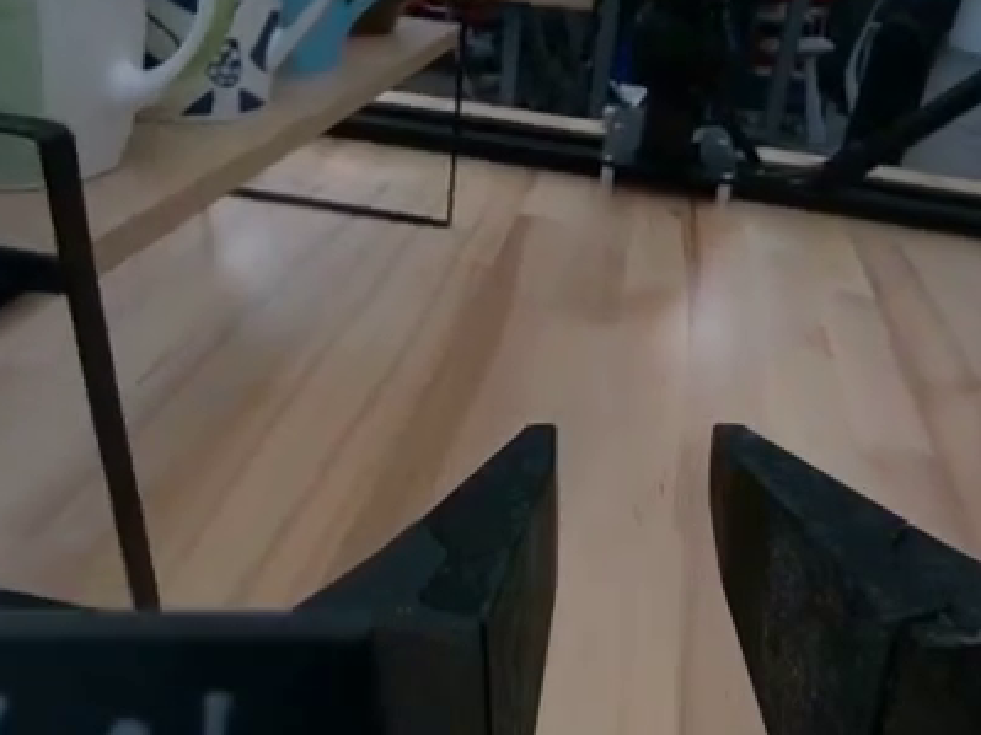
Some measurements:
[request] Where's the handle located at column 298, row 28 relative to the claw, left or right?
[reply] left
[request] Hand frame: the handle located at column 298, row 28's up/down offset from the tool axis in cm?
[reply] up: 6.1 centimeters
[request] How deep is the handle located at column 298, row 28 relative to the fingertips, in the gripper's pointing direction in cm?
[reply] 24.4 centimeters
